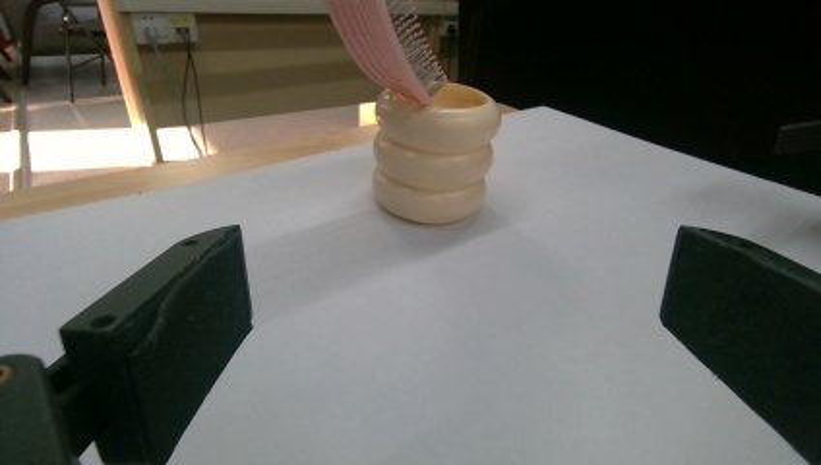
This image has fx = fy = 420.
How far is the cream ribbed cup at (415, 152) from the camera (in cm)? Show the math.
True size ≈ 9.7 cm
Edges: (374, 150), (492, 156)
Apparent size = √((492 − 374)² + (156 − 150)²) = 118 px
Distance = focal length × true size ÷ apparent size = 420 × 9.7 ÷ 118 = 34.5 cm
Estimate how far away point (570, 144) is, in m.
0.56
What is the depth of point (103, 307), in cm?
6.0
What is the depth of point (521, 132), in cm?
58.3
